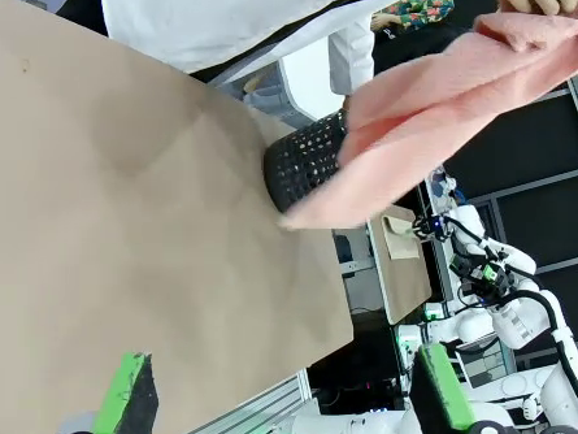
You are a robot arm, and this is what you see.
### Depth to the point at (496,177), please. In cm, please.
437.5

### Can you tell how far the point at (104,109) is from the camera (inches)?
24.4

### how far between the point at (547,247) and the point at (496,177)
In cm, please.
86.2

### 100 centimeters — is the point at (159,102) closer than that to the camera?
yes

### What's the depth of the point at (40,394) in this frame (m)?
0.423

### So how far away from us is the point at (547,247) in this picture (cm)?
412.7

